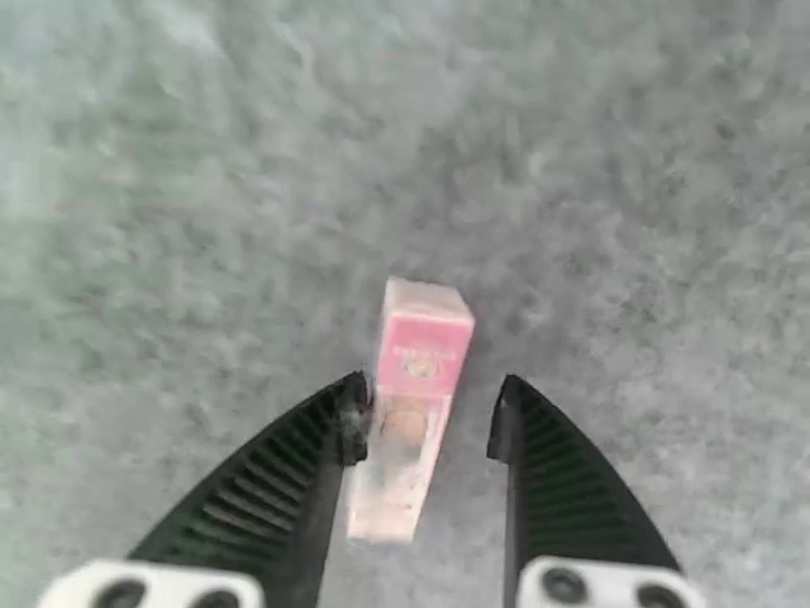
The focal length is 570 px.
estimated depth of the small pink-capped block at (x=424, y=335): 10.2 cm.
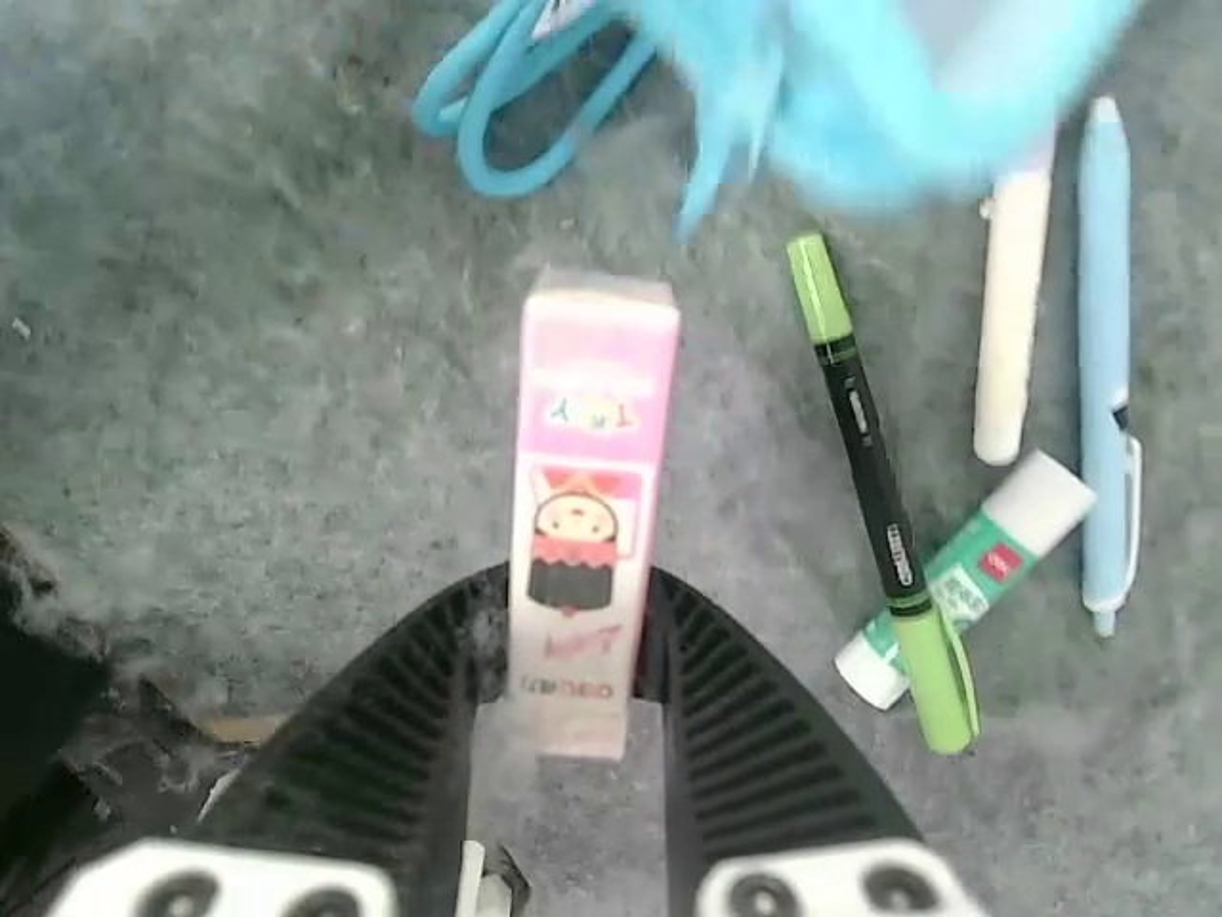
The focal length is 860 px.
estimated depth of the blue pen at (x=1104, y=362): 21.9 cm.
